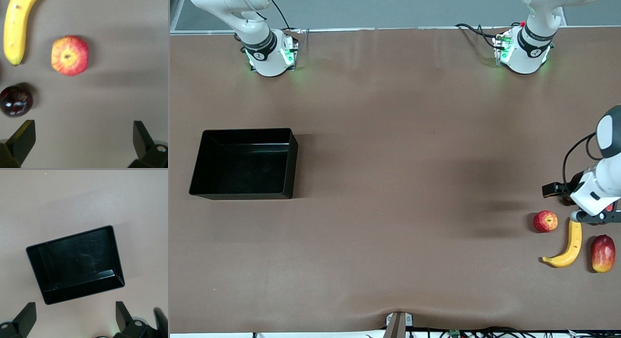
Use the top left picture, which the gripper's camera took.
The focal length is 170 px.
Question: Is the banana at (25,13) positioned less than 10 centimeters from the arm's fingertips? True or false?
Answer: False.

